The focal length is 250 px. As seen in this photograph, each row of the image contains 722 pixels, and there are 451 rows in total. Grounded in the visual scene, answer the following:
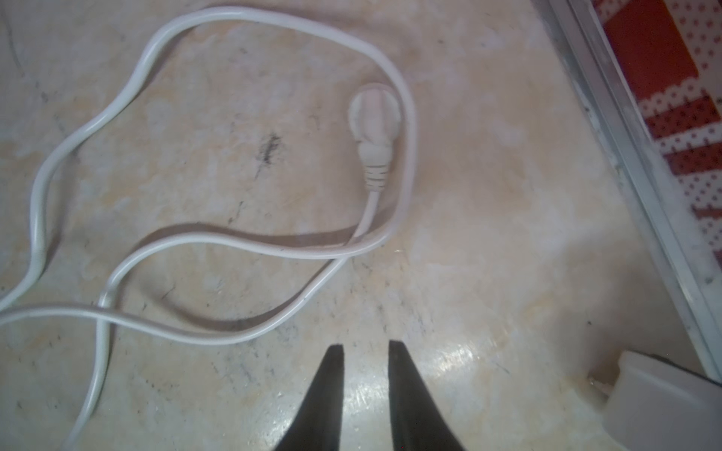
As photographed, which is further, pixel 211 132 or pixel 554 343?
pixel 211 132

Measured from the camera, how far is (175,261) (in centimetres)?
19.3

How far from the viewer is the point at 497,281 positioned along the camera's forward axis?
0.171m

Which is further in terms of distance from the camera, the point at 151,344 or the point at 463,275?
the point at 151,344

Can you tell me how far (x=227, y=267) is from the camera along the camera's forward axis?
18.9 centimetres

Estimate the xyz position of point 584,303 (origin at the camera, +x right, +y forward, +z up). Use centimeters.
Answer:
(14.5, 16.6, -5.0)

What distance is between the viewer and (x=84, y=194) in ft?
0.656

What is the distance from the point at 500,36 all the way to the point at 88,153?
12.53 inches

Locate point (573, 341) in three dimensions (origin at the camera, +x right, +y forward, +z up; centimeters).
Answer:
(13.8, 16.6, -7.3)

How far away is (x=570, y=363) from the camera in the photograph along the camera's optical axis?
0.167 meters

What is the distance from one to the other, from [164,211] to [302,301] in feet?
0.414

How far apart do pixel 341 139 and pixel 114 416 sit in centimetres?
26.7

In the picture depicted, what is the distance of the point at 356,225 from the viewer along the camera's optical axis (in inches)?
7.07

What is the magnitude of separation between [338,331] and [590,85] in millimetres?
232

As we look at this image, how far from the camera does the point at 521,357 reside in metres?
0.169

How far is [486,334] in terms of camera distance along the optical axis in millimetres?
172
